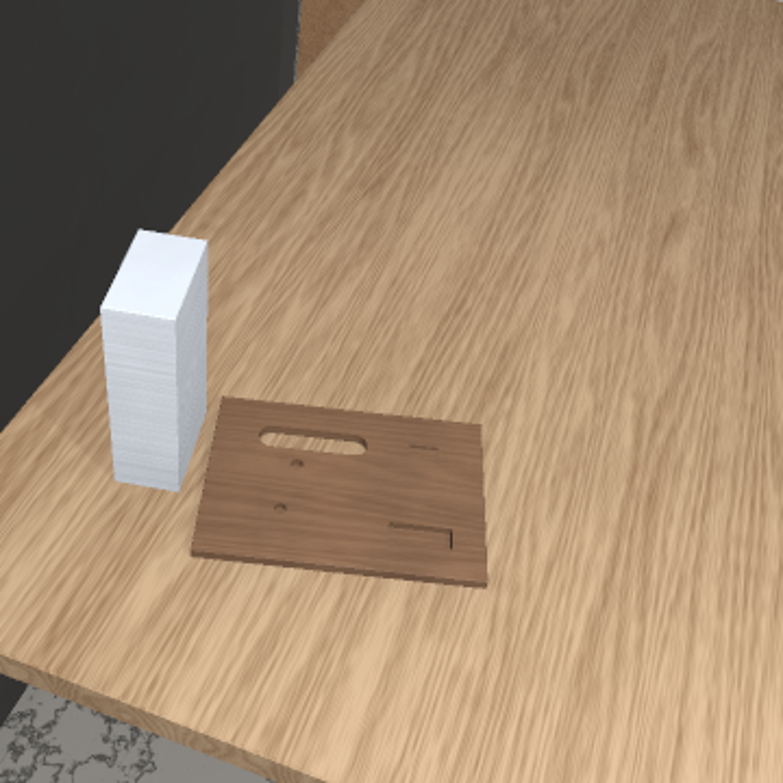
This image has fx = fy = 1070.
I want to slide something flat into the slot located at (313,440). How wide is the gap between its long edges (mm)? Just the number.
22
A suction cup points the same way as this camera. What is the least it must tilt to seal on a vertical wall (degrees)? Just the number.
44
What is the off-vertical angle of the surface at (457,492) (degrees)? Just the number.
90
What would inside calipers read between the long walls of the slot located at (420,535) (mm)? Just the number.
19
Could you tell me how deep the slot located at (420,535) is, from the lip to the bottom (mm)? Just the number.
6
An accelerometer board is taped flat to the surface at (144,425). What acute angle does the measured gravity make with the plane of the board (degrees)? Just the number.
0
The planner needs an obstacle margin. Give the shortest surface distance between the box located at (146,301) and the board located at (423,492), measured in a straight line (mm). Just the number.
11
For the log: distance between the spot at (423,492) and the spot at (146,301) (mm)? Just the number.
265
